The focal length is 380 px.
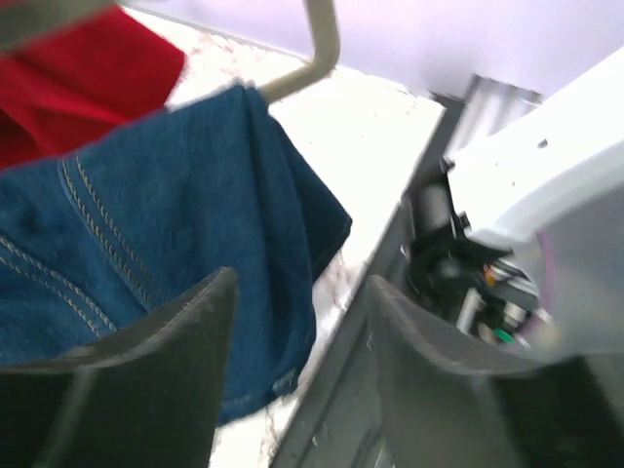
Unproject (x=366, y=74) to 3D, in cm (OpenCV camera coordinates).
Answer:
(8.1, -25.7, 59.5)

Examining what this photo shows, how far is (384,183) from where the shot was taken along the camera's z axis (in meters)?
0.464

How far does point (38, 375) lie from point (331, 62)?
0.161 metres

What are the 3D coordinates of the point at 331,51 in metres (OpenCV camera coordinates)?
(0.008, -0.082, 0.166)

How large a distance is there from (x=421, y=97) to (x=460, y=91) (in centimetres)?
6.7

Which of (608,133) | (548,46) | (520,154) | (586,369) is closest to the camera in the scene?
(586,369)

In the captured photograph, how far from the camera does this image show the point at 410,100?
526mm

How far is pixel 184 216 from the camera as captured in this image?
0.179 meters

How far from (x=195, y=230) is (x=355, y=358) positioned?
0.800 feet

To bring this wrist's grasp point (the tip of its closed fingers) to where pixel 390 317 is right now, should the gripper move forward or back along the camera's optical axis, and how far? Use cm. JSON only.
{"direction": "back", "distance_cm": 4.7}

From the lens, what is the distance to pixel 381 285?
0.429 ft

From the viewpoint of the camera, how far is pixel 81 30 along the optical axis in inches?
10.85

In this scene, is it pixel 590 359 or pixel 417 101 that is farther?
pixel 417 101

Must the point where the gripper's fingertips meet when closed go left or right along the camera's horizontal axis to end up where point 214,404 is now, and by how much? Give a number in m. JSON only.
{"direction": "left", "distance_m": 0.025}

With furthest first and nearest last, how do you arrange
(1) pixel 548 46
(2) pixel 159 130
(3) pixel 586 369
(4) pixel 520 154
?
1. (1) pixel 548 46
2. (4) pixel 520 154
3. (2) pixel 159 130
4. (3) pixel 586 369

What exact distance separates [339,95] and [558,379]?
545mm

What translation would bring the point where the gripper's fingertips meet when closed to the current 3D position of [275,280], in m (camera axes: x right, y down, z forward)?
(-0.016, 0.005, 0.066)

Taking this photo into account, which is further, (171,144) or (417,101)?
(417,101)

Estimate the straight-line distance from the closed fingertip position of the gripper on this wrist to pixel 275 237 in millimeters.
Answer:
61

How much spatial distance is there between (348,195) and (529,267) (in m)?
0.213

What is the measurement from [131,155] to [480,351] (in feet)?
0.504

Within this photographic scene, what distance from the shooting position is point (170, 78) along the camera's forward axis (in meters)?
0.351

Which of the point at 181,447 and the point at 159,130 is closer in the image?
the point at 181,447

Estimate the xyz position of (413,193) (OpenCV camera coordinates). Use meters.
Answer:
(0.080, -0.036, 0.306)

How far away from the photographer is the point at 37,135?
10.41 inches

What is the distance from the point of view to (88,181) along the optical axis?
16.1cm

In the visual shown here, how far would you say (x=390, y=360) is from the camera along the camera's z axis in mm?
101
